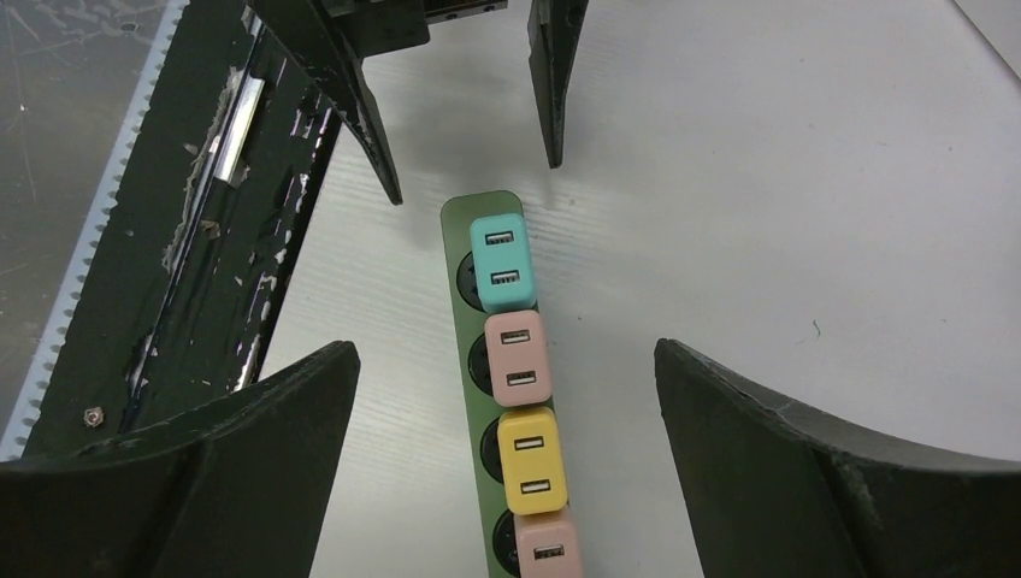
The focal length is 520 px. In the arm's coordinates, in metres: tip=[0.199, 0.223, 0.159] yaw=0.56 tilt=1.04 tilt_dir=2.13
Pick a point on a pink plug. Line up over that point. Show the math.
Pink plug: pixel (515, 355)
Spot straight below the gripper: (504, 357)
Gap right in the picture ≈ 0.004 m
Gap up in the picture ≈ 0.001 m
Picture right, in the arm's axes = (cos(yaw), sin(yaw)) = (cos(0.56), sin(0.56)) = (0.847, 0.531)
Picture up, in the arm's axes = (-sin(yaw), cos(yaw)) = (-0.531, 0.847)
Move = gap right × picture right + gap up × picture up = 0.004 × (0.847, 0.531) + 0.001 × (-0.531, 0.847) = (0.003, 0.003) m
Target = tip + move = (0.199, 0.223) + (0.003, 0.003) = (0.202, 0.226) m
Distance to move = √(0.003² + 0.003²) = 0.004 m
Already lined up (within 0.02 m)? 0.004 < 0.02, so yes
